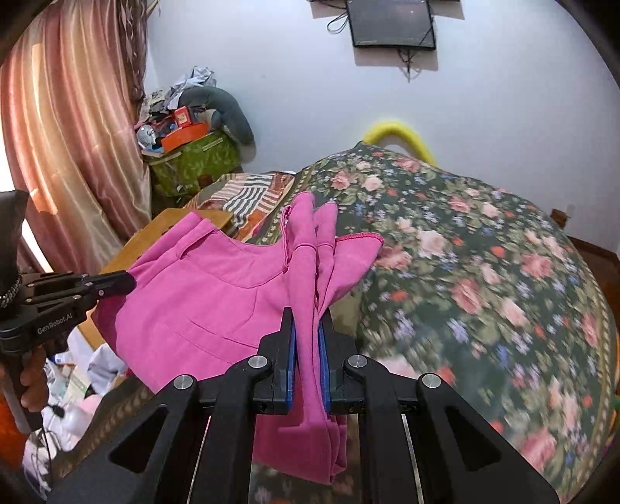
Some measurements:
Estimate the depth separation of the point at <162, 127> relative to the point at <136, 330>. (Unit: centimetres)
111.5 cm.

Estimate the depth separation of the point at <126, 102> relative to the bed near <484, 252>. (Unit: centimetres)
77.6 cm.

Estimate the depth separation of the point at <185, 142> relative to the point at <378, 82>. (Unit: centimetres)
19.1 cm.

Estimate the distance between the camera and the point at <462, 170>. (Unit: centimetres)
104.1 cm.

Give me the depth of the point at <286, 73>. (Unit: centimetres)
106.0 cm.

